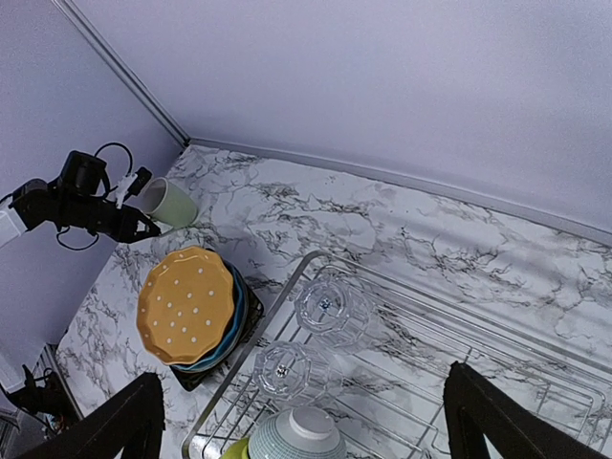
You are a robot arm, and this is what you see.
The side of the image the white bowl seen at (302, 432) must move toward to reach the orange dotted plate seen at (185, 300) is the left.
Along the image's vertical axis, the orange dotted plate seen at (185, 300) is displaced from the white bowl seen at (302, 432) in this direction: up.
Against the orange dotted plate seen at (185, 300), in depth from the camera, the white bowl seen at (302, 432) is closer.
